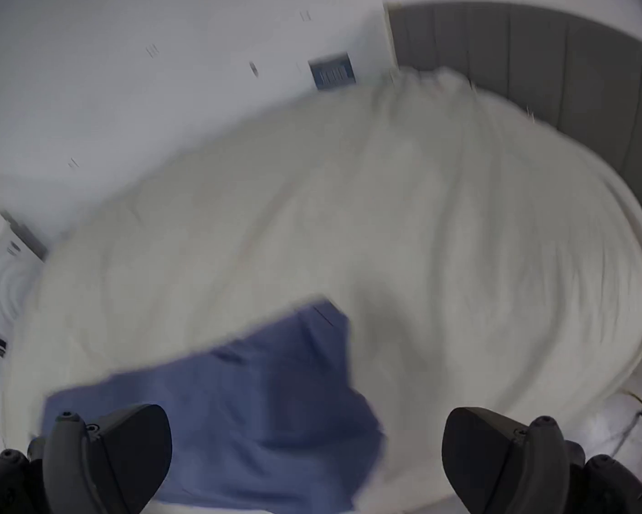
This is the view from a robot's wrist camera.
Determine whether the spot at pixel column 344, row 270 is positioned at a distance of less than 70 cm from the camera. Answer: yes
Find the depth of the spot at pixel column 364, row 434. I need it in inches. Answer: 7.6
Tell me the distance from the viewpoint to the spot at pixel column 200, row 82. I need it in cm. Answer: 85.0
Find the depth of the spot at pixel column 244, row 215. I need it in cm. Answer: 44.5
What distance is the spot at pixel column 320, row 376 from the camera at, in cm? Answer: 24.1
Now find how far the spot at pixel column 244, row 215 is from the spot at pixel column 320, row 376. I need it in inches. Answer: 12.3
